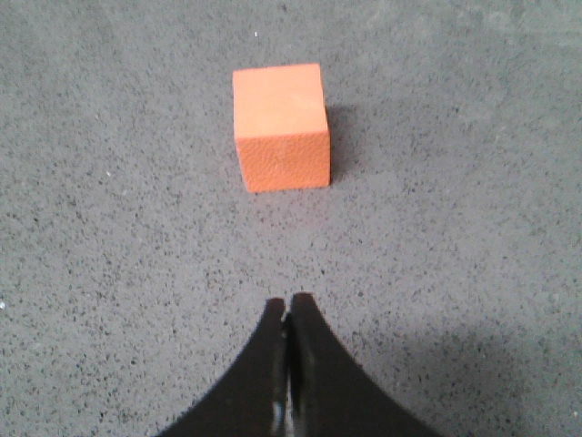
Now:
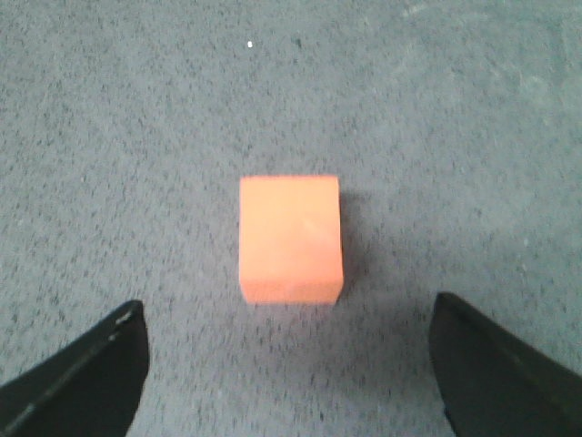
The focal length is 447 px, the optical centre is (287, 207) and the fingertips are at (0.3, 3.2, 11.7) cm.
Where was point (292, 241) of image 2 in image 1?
[281, 107]
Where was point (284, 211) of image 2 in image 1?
[272, 89]
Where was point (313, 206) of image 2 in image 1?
[298, 84]
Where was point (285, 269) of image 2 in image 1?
[276, 127]
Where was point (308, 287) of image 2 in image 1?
[298, 142]
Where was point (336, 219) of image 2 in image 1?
[320, 90]
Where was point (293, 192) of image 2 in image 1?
[280, 76]
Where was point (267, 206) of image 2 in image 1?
[258, 86]
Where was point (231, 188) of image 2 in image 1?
[229, 112]
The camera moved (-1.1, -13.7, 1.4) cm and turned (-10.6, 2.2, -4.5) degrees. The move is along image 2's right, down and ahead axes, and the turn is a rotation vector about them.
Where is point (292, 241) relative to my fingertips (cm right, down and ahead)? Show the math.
Same point in image 1: (281, 107)
Lens distortion: small
Corrected for the turn = (281, 107) rotated by (10.6, -2.2, 4.5) degrees = (275, 14)
Shift in y = 14 − 241 = -227 px
Pixels from centre = 14 − 207 = -193 px
Depth = (focal length × move down − pixels from centre × move ahead) / shift = (447 × (-13.7) − (-193) × 1.4) / (-227) = (-6123.9 − (-270.2)) / (-227) = -5853.7 / (-227) = 25.8 cm
Right of the camera = (x − centre x) × depth / focal length = (292 − 287) × 25.8 / 447 = 0.3 cm
Down from the camera = (y − centre y) × depth / focal length = (241 − 207) × 25.8 / 447 = 2.0 cm
Offset = (right, down, depth) − fingertips = (0.3, 2.0, 25.8) − (0.3, 3.2, 11.7) = (0.0, -1.2, 14.1) cm
Between the fingers? no
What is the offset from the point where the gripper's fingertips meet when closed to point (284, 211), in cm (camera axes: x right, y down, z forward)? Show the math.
Same point in image 1: (272, 89)
Lens distortion: small
Corrected for the turn = (272, 89) rotated by (10.6, -2.2, 4.5) degrees = (266, -7)
Shift in y = -7 − 211 = -218 px
Pixels from centre = -7 − 207 = -214 px
Depth = (focal length × move down − pixels from centre × move ahead) / shift = (447 × (-13.7) − (-214) × 1.4) / (-218) = (-6123.9 − (-299.6)) / (-218) = -5824.3 / (-218) = 26.7 cm
Right of the camera = (x − centre x) × depth / focal length = (284 − 287) × 26.7 / 447 = -0.2 cm
Down from the camera = (y − centre y) × depth / focal length = (211 − 207) × 26.7 / 447 = 0.2 cm
Offset = (right, down, depth) − fingertips = (-0.2, 0.2, 26.7) − (0.3, 3.2, 11.7) = (-0.5, -3.0, 15.0) cm
Between the fingers? no
